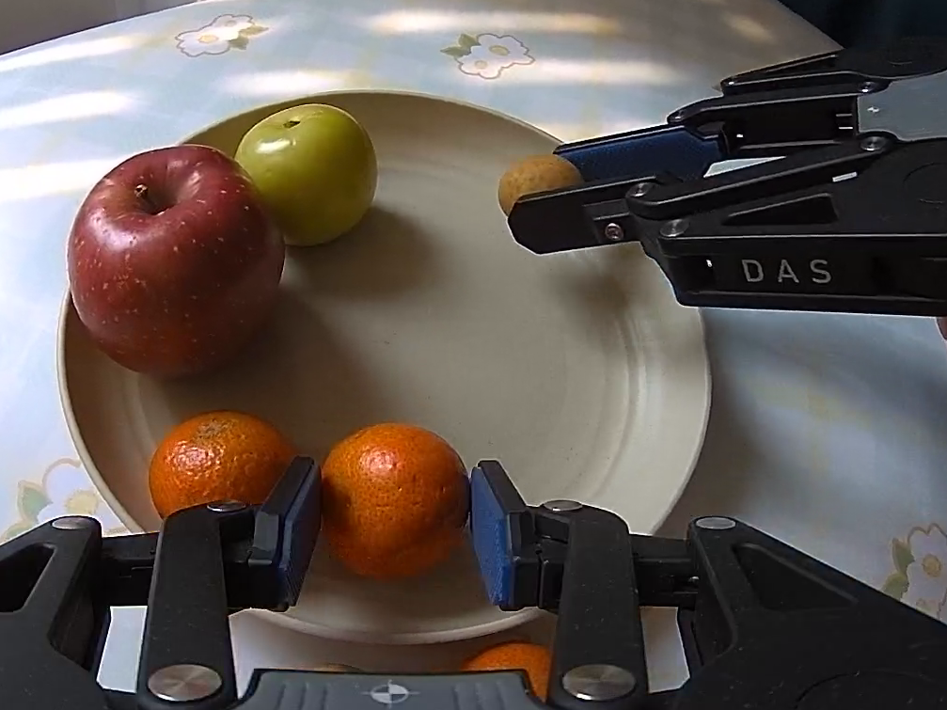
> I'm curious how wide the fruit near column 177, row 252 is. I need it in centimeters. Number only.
5.8
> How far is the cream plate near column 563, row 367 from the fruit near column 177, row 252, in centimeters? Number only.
12.8
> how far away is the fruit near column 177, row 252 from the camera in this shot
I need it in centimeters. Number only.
17.1
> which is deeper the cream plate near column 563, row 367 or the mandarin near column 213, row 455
cream plate
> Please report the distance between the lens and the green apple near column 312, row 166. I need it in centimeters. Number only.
22.1
